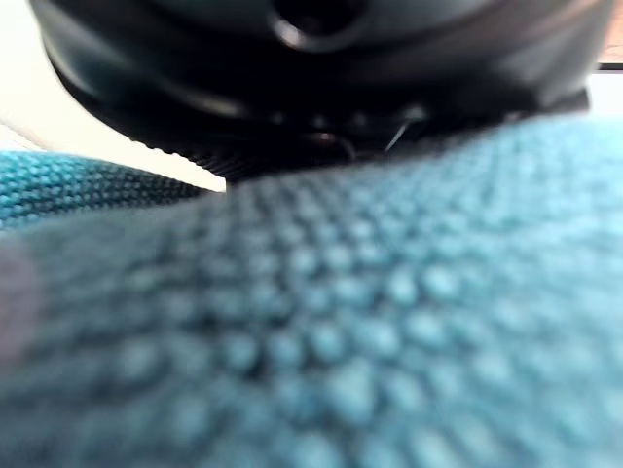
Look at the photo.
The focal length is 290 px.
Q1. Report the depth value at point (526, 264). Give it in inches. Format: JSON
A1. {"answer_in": 1.4}

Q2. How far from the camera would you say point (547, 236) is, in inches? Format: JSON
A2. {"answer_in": 1.5}

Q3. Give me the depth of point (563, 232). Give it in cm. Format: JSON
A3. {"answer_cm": 3.7}

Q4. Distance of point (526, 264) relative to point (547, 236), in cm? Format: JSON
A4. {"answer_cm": 0.5}

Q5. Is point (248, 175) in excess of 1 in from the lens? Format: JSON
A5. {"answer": true}

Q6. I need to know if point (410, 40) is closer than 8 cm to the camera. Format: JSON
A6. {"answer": true}

